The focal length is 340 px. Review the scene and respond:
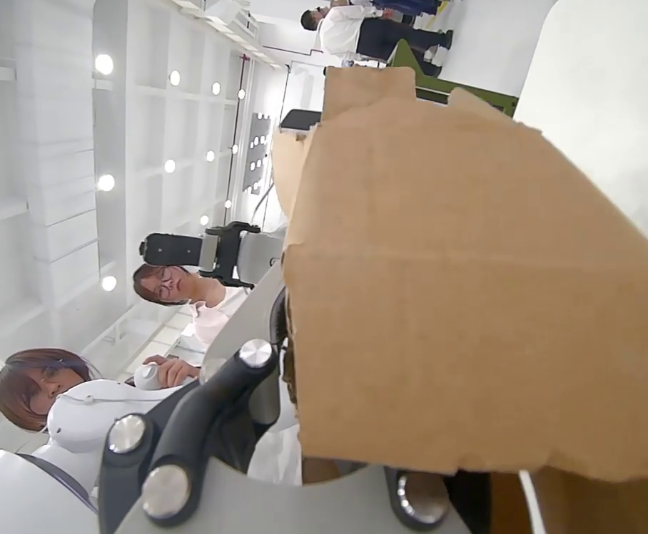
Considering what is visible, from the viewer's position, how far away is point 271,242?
0.252 meters

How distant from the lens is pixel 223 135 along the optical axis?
676.1cm

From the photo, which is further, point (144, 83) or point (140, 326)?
point (140, 326)

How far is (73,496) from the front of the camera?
351 mm

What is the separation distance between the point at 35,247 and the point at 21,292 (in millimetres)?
544

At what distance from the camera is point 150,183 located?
5.126m

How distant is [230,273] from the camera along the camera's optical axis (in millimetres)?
256

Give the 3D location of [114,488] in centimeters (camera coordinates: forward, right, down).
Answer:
(6.3, -4.1, 4.3)

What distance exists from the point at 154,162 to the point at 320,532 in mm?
5942

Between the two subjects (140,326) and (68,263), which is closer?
(68,263)

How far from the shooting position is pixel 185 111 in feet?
18.209

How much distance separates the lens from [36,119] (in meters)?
3.340

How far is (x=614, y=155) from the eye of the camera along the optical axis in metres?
0.308

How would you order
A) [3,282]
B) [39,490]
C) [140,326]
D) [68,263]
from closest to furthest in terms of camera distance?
[39,490]
[3,282]
[68,263]
[140,326]

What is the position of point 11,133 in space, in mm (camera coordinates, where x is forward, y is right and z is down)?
(3308, -3362, -1429)

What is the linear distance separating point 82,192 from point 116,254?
1.091 m

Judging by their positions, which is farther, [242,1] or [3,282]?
[242,1]

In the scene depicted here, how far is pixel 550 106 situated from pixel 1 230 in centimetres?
477.7

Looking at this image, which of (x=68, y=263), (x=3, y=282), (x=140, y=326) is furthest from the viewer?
(x=140, y=326)

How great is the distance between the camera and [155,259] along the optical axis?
0.683 feet

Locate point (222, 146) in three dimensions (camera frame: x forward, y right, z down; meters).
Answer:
(6.793, -2.118, -2.460)

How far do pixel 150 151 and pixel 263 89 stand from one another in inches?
117.91

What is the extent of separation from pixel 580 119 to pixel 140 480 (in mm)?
478
